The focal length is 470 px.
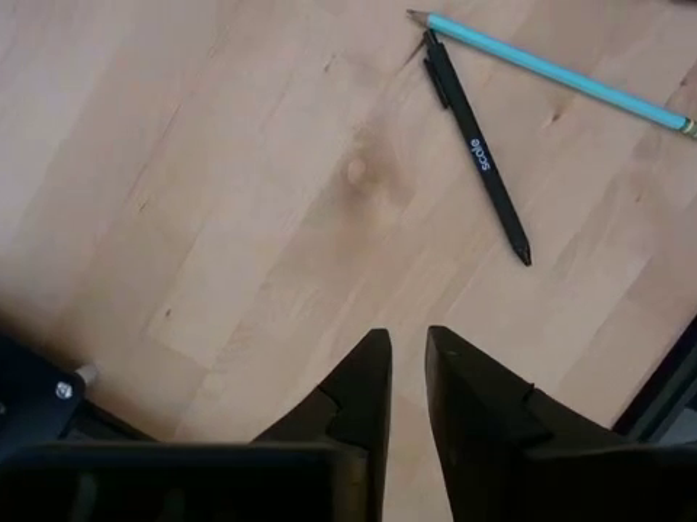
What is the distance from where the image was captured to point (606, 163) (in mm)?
276

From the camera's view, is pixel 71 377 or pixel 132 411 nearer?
pixel 71 377

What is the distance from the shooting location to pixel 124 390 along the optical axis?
11.57 inches

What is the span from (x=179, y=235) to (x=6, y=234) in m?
0.104

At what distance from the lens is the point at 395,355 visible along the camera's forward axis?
0.292 m

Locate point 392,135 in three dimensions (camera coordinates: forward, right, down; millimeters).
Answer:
(274, 26, -73)

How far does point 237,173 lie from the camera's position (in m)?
0.277

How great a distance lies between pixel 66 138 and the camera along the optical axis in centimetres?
27.4

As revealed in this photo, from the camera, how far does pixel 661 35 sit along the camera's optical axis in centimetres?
26.6

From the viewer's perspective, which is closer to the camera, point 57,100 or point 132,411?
point 57,100

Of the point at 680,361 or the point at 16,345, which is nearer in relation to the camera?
the point at 16,345

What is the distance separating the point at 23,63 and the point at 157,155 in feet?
0.296

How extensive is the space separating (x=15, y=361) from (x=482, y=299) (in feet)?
0.902

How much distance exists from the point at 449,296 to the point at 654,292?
12.7 cm

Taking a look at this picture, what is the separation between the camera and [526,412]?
0.064m

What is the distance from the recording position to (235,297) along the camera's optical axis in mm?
286

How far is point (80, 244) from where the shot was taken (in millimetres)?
282

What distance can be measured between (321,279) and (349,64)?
0.125m

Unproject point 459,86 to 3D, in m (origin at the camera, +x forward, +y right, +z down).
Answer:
(0.265, 0.063, -0.099)

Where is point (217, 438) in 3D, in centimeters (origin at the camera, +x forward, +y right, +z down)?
(29.8, -8.4, 11.4)

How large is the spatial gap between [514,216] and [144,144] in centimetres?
22.0
